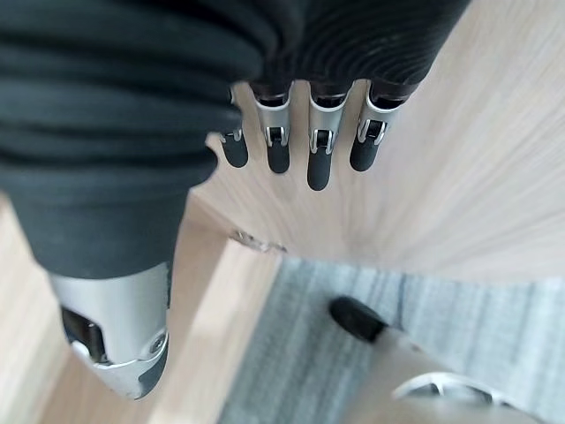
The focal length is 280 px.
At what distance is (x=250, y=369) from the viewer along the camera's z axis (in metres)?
0.60

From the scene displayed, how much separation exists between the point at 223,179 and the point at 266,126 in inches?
3.71

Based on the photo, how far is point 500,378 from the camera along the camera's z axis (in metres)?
0.51

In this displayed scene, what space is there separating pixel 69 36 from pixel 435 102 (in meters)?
0.12

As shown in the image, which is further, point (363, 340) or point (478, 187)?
point (363, 340)

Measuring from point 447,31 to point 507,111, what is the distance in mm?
66

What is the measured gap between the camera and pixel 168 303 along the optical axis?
0.08m

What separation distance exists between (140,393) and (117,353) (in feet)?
0.11

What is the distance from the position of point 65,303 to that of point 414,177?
16.6cm

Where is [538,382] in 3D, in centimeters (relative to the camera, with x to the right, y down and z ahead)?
(49.4, 28.8, 49.7)

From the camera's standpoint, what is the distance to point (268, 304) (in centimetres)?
62.5

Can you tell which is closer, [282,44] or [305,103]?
[282,44]

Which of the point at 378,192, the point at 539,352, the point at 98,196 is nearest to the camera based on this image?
the point at 98,196

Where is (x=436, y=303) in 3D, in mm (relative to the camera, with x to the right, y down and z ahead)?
(335, 156, 558)

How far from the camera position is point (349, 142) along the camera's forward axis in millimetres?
152

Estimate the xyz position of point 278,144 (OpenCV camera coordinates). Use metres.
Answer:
(0.005, -0.042, 0.143)

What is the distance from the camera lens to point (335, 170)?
0.17 metres

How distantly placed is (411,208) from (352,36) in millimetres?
154

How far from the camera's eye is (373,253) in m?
0.33

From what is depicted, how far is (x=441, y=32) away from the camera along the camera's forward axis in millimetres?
62

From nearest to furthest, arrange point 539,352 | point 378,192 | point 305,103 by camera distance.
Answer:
point 305,103, point 378,192, point 539,352

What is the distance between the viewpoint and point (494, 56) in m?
0.09
